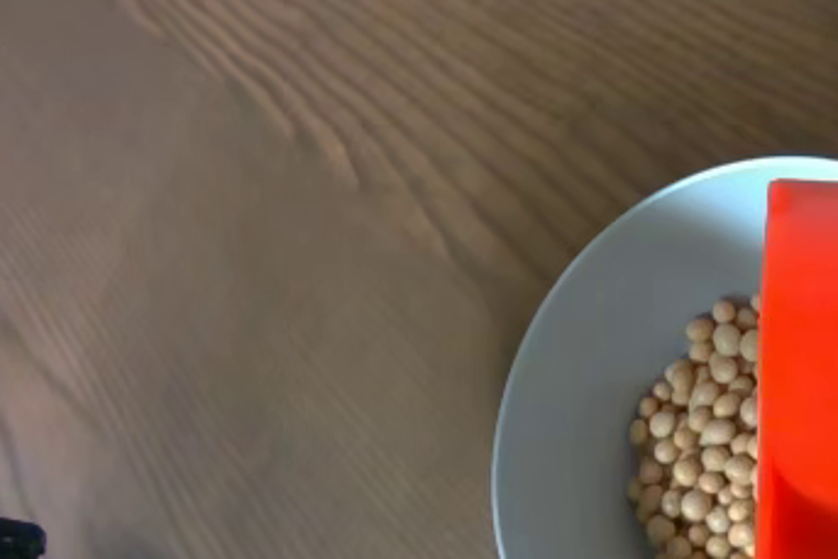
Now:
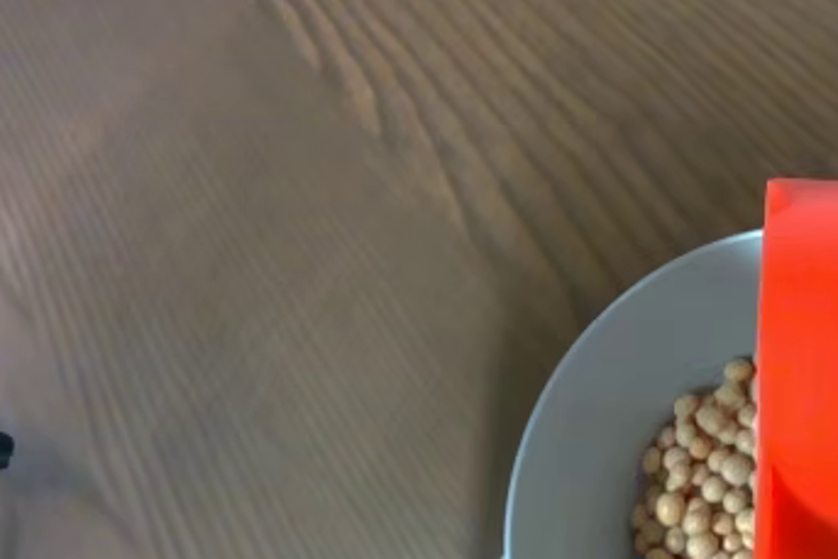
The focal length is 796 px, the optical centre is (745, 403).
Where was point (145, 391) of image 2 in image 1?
[205, 472]
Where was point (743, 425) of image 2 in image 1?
[720, 385]
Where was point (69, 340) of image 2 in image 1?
[134, 440]
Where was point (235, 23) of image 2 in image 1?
[215, 114]
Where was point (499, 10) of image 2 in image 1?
[440, 40]
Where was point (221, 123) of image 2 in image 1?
[220, 210]
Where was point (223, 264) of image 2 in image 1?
[247, 340]
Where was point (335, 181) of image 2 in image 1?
[328, 239]
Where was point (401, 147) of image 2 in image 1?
[379, 193]
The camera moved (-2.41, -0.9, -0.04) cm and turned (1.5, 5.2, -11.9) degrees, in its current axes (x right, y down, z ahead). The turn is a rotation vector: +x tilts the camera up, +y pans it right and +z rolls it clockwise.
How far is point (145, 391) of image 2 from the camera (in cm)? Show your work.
Match in image 1: (205, 472)
Lens distortion: small
With the camera's turn undone = (205, 472) rotated by (-1.5, -5.2, 11.9) degrees = (87, 370)
Parallax in x = 87 - 145 = -58 px
Pixels from centre = 87 - 745 = -658 px
Depth = (focal length * move right - pixels from centre * move ahead) / parallax = (796 * (-2.41) - (-658) * (-0.04)) / (-58) = (-1918.36 - 26.32) / (-58) = -1944.68 / (-58) = 33.5 cm
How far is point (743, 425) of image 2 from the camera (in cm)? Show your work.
Match in image 1: (720, 385)
Lens distortion: small
With the camera's turn undone = (720, 385) rotated by (-1.5, -5.2, 11.9) degrees = (650, 393)
Parallax in x = 650 - 743 = -93 px
Pixels from centre = 650 - 745 = -95 px
Depth = (focal length * move right - pixels from centre * move ahead) / parallax = (796 * (-2.41) - (-95) * (-0.04)) / (-93) = (-1918.36 - 3.8) / (-93) = -1922.16 / (-93) = 20.7 cm
